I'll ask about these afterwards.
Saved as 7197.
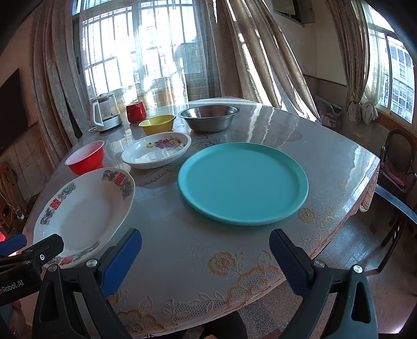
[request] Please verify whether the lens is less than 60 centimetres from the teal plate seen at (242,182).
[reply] Yes.
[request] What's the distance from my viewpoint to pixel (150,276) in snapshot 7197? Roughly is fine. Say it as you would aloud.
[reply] Fourteen centimetres.
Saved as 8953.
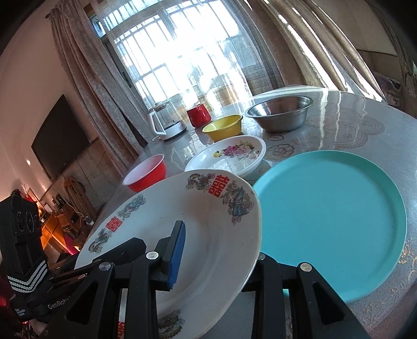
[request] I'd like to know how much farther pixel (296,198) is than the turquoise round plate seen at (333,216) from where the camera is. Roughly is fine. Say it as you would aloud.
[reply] Four centimetres.
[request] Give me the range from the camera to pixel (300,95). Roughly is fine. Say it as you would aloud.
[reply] Fifty-one centimetres.
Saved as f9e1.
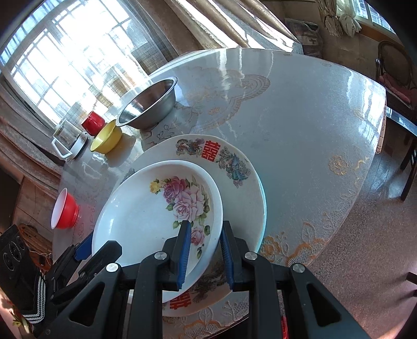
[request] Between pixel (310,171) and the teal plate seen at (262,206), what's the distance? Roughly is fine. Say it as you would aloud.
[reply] Eight centimetres.
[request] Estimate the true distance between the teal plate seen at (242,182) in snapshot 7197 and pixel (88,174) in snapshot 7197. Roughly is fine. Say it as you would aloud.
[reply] Twenty-eight centimetres.
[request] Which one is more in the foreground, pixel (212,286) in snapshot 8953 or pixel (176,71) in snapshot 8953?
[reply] Pixel (212,286) in snapshot 8953.
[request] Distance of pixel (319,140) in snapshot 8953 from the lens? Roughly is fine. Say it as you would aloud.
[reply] Twenty-four centimetres.
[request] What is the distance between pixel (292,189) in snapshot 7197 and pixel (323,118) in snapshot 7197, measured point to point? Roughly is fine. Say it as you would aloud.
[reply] Two hundred nineteen centimetres.
